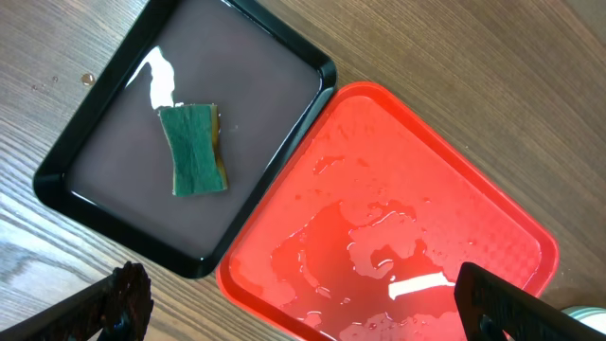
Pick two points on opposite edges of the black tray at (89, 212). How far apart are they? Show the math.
Physical span ~ 19.4 cm
Edge pixels: (103, 71), (270, 183)
Span in the image = sqrt((270 - 103)**2 + (183 - 71)**2) = 201 px
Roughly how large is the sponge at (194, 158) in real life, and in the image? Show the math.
Physical span ~ 8.8 cm
Edge pixels: (187, 106), (199, 193)
Span in the image = sqrt((199 - 187)**2 + (193 - 106)**2) = 88 px
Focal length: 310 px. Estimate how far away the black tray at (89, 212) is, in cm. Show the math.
Depth = focal length * physical span / span in the image = 310 * 19.4 / 201 = 29.9 cm
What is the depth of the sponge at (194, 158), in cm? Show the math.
Depth = focal length * physical span / span in the image = 310 * 8.8 / 88 = 31.0 cm
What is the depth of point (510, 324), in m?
0.071
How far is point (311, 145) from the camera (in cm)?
35.6
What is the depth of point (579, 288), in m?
0.461
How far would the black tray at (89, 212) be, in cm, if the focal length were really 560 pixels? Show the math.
Depth = focal length * physical span / span in the image = 560 * 19.4 / 201 = 54.0 cm
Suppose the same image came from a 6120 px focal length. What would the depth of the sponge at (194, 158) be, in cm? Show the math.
Depth = focal length * physical span / span in the image = 6120 * 8.8 / 88 = 612.0 cm
